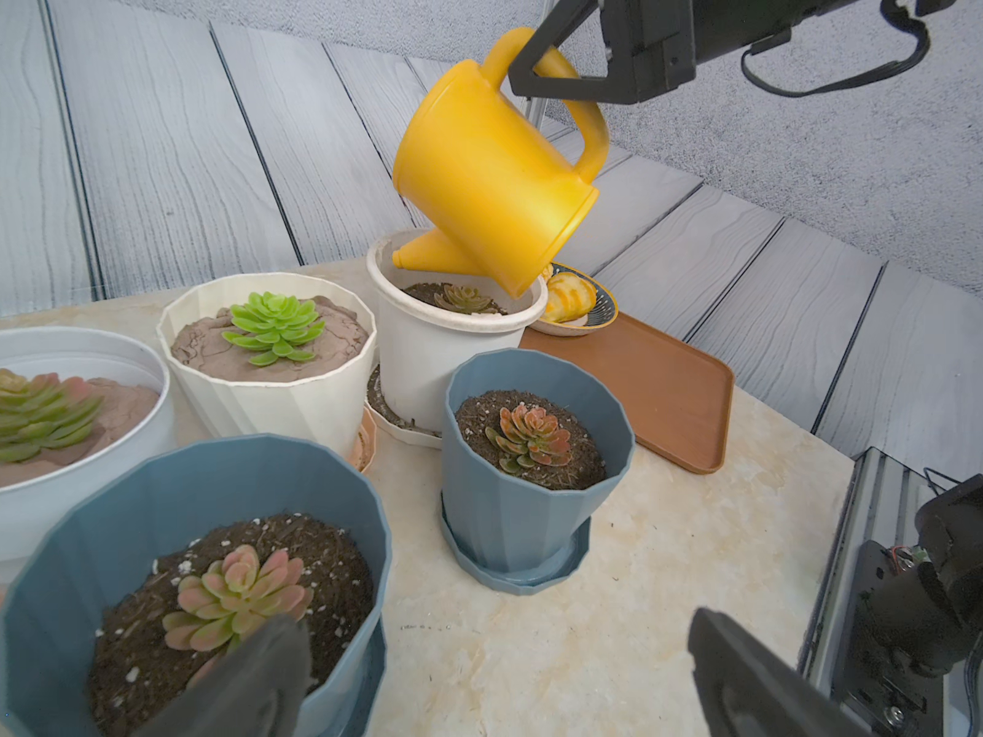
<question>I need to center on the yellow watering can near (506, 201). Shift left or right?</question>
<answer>right</answer>
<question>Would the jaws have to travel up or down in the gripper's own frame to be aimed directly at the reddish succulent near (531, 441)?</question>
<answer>down</answer>
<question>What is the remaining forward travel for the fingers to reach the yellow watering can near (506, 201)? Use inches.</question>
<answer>8.6</answer>
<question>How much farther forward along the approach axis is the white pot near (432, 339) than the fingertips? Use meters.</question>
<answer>0.259</answer>
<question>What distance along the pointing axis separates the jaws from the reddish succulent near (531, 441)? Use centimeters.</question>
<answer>18.9</answer>
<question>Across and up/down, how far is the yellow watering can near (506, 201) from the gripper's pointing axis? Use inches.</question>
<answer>0.5 right; 2.8 up</answer>
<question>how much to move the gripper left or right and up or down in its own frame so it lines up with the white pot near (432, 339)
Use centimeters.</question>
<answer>4.3 left; 3.1 down</answer>
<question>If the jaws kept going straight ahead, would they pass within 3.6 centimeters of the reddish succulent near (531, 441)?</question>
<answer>No.</answer>
